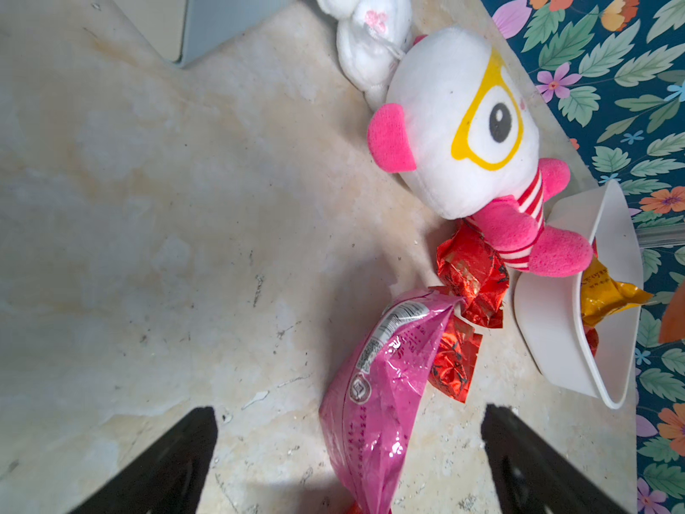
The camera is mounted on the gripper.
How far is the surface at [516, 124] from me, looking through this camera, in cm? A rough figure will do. 17cm
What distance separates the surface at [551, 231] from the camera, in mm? 218mm
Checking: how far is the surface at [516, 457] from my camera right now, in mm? 80mm
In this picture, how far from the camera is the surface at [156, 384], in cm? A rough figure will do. 14cm
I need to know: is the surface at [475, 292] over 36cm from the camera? No
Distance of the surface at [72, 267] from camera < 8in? Yes
